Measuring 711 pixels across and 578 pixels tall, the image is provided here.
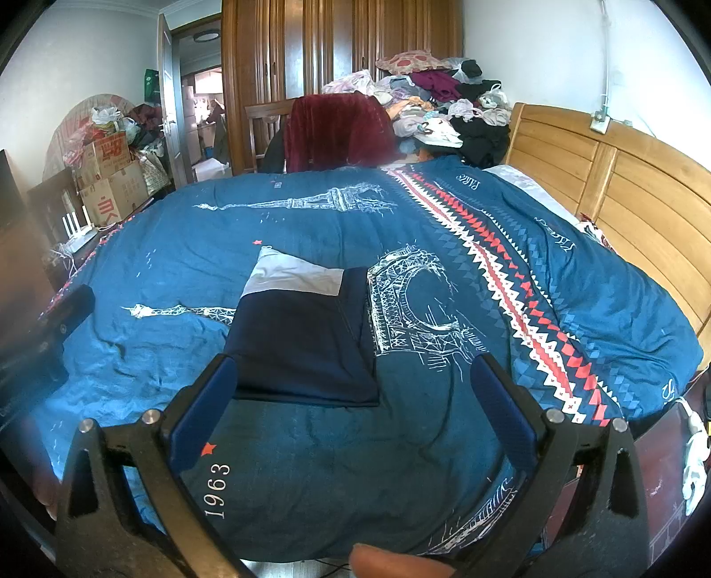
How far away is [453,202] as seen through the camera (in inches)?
34.84

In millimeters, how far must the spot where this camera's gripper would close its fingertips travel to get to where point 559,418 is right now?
95

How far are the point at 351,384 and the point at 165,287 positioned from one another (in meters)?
0.517

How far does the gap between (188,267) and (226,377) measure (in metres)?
0.660

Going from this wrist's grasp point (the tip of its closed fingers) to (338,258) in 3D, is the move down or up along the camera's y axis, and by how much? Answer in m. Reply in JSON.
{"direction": "up", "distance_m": 0.100}

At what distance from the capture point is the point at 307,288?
53.4 centimetres

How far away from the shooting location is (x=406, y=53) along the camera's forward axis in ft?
4.543

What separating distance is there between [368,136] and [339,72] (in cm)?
79.4

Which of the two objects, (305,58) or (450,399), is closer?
(450,399)

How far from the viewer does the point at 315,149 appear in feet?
4.868

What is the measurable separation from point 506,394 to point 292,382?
0.342 meters

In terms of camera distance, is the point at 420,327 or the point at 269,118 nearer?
the point at 420,327

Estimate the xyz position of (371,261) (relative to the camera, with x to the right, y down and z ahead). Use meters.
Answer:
(0.050, -0.055, 0.639)

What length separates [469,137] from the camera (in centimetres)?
121.9

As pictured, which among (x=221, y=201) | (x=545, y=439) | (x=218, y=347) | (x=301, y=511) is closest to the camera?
(x=545, y=439)

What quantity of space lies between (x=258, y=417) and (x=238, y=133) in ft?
6.992

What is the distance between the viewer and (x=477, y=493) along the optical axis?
23.6 centimetres

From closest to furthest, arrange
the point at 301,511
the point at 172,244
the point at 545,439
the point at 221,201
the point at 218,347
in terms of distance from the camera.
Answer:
1. the point at 545,439
2. the point at 301,511
3. the point at 218,347
4. the point at 172,244
5. the point at 221,201

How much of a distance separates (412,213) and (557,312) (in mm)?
519

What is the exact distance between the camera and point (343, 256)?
0.662m

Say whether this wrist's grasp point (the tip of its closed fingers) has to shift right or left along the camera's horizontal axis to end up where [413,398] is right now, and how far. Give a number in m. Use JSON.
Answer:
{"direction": "right", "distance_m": 0.091}

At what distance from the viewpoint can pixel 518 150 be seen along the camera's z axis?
110.1cm

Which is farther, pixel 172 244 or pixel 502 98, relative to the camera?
pixel 502 98

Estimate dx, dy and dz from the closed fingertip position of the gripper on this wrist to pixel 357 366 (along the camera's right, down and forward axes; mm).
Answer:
(9, 89, 282)

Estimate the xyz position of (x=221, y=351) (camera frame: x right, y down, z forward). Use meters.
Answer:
(-0.231, 0.118, 0.441)

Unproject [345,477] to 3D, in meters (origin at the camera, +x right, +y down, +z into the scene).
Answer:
(-0.007, 0.238, 0.279)

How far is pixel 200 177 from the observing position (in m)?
3.506
